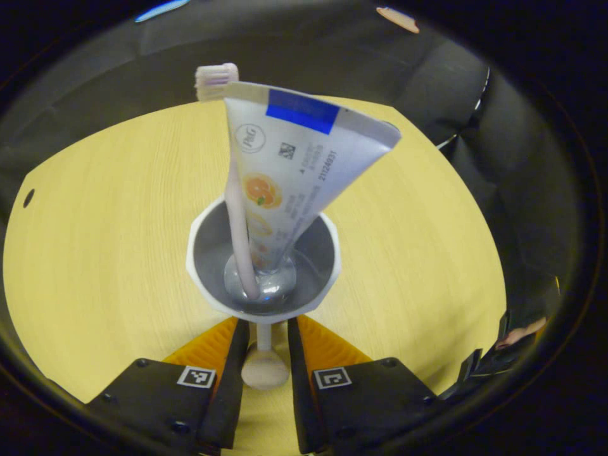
- How far is the light wooden desktop located at <108, 241> from me, looking through this camera?
- 162 mm
- i need the depth for point <358, 354>
- 86 mm
- Which has more distance from the camera: point <190, 95> or point <144, 342>?
- point <190, 95>
- Give an estimate of the distance between point <323, 351> and the light wooden desktop located at <108, 241>.
- 268 mm
- Of point <412, 168> and point <406, 285>, which sits deeper in the scene?
- point <412, 168>
